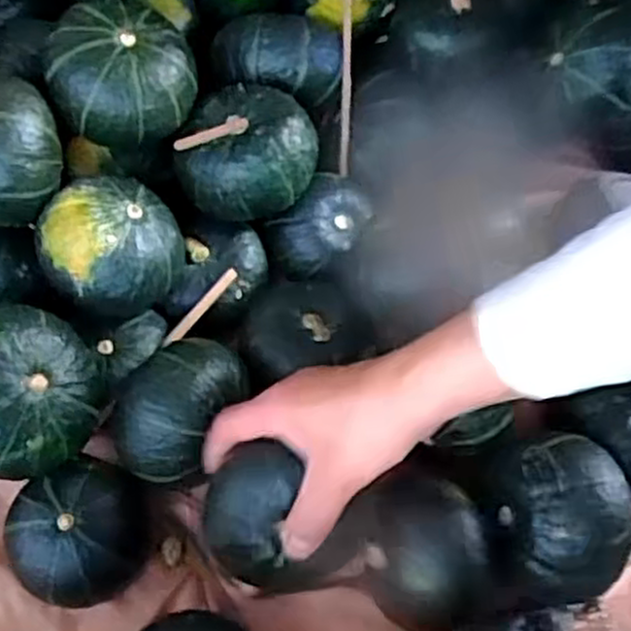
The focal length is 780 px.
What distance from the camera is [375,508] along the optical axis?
44.7cm

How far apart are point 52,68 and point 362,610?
38.9 centimetres

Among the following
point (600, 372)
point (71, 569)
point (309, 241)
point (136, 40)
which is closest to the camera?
point (600, 372)

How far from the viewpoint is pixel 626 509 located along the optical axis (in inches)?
17.32

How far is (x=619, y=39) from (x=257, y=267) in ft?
0.965

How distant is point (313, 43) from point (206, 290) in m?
0.189

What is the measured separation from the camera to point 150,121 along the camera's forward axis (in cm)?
49.2

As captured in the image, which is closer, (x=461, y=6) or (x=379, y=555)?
(x=379, y=555)

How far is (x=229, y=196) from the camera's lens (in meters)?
0.514

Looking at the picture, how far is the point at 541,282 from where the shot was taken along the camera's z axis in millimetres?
355

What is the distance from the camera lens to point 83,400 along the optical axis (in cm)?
44.5

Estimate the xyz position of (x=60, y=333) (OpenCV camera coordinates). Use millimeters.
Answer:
(-151, 11, 448)

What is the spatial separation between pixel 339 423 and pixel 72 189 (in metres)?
0.223

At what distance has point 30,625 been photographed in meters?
0.457

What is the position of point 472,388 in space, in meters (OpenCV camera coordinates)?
(0.073, 0.035, 0.371)

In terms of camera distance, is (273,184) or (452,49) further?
(452,49)

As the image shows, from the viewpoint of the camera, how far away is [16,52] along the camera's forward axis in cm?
51.4

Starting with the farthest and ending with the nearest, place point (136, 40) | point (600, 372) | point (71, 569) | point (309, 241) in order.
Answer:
point (309, 241)
point (136, 40)
point (71, 569)
point (600, 372)

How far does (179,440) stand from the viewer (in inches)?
17.81

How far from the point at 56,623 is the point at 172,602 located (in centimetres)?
7.2

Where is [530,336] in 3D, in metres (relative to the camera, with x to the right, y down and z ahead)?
(0.095, 0.010, 0.355)

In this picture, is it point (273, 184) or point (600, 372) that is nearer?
point (600, 372)

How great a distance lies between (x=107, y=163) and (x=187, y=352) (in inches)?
6.24
